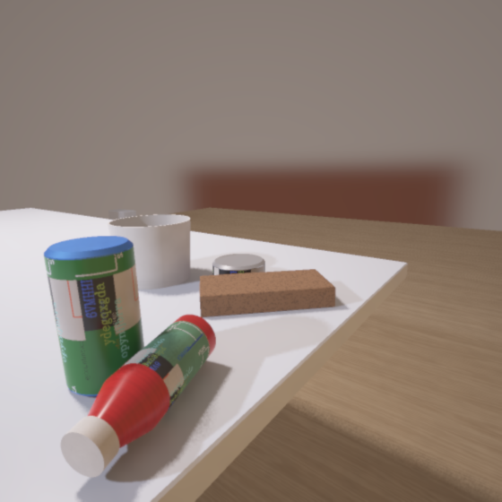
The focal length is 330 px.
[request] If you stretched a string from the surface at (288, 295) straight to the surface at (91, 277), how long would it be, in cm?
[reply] 24.2 cm.
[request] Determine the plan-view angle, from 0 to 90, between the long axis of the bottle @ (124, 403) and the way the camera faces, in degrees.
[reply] 17 deg.
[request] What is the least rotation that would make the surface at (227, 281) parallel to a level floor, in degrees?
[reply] 0 deg.
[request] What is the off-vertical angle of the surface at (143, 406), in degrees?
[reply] 24 deg.
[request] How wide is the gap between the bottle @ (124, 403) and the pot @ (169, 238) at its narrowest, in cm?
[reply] 19.7 cm.
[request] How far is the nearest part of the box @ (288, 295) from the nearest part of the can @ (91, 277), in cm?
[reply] 9.9 cm.
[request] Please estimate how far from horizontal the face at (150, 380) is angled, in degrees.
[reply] 39 deg.
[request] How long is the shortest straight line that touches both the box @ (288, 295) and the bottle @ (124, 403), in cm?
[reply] 8.4 cm.
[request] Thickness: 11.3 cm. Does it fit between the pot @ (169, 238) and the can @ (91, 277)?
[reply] Yep.
